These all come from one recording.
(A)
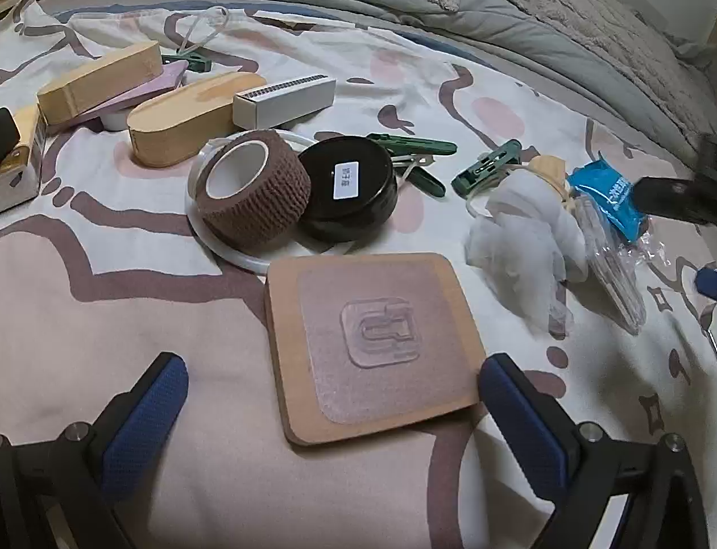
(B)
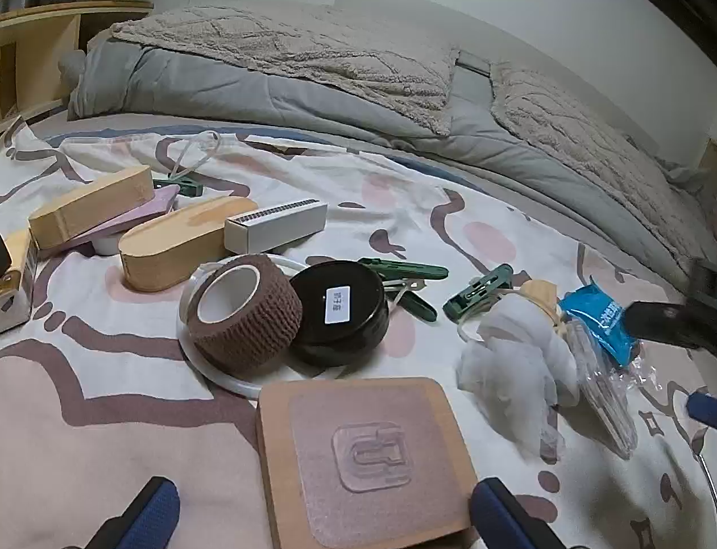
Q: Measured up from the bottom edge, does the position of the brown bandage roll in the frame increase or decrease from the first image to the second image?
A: decrease
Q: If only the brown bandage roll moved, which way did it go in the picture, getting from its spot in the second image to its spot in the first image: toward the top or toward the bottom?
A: toward the top
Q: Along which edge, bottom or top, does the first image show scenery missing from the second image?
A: bottom
